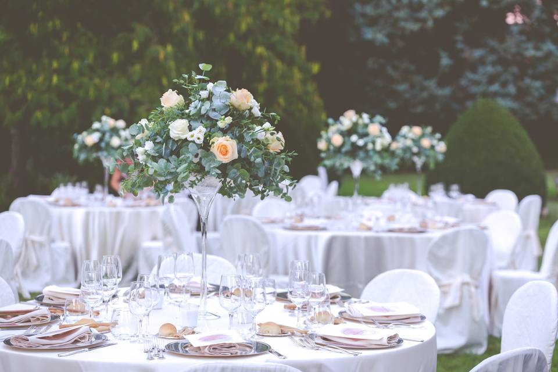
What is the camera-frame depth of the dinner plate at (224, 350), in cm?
459.9
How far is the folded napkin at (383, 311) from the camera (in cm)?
566.2
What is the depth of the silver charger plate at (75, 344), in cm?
467.3
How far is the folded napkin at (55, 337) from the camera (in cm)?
469.3
